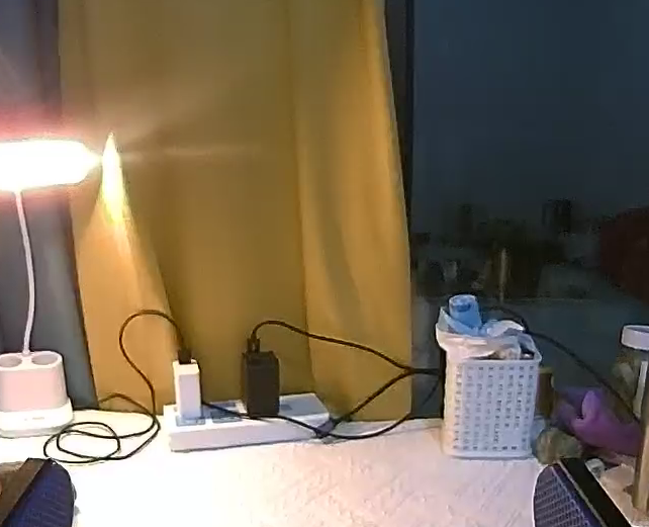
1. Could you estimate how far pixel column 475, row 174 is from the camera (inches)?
32.4 inches
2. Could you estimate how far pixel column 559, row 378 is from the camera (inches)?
25.5 inches
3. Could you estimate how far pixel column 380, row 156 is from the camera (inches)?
24.6 inches
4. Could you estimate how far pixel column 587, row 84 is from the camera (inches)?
33.4 inches
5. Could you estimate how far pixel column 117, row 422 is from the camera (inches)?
28.4 inches
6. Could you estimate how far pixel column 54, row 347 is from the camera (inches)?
28.8 inches
